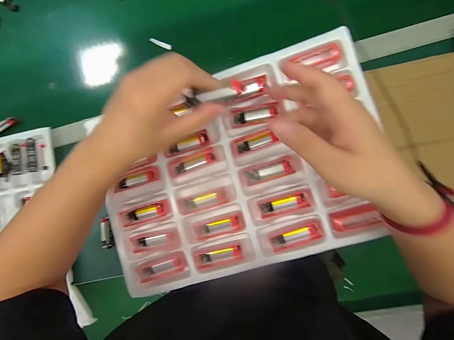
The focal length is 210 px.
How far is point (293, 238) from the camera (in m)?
0.327
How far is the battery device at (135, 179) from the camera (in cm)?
36.7
